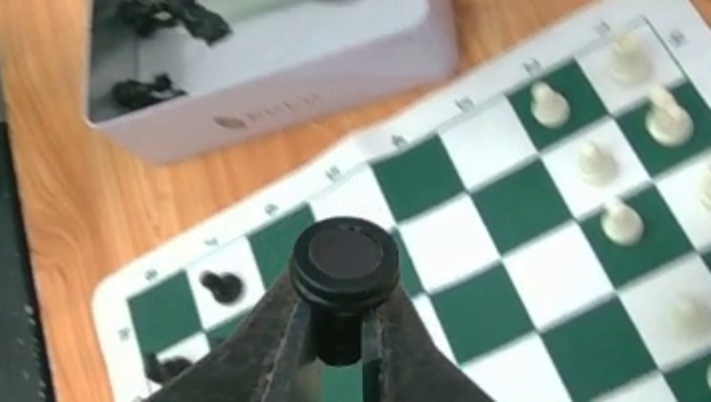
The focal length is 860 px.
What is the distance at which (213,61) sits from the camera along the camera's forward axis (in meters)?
0.49

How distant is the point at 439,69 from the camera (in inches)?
16.54

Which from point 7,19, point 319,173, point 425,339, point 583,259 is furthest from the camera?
point 7,19

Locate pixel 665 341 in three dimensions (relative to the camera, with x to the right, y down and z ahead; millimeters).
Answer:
(126, 57, 345)

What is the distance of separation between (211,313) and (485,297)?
14.0 cm

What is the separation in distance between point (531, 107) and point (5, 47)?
0.36 m

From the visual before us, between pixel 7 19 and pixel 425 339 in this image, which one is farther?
pixel 7 19

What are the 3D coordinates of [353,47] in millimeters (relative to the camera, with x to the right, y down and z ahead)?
(-1, -71, 397)

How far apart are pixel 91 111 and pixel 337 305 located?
0.36 metres

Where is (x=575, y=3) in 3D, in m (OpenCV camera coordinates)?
(0.108, -0.097, 0.417)

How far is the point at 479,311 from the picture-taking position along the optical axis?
1.244 feet

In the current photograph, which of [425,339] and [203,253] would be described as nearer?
[425,339]

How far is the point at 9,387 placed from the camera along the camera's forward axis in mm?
466

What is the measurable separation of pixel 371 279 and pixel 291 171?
32.7 centimetres

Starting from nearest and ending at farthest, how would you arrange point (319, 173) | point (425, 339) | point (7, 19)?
1. point (425, 339)
2. point (319, 173)
3. point (7, 19)

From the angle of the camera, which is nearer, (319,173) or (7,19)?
(319,173)

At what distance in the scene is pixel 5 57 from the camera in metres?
0.57

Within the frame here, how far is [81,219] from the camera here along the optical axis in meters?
0.49

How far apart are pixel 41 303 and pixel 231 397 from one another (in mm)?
421

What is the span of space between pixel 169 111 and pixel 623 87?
219 millimetres

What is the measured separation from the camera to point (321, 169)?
17.18 inches

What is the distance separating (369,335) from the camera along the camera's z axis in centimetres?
11.5

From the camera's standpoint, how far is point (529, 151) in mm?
397
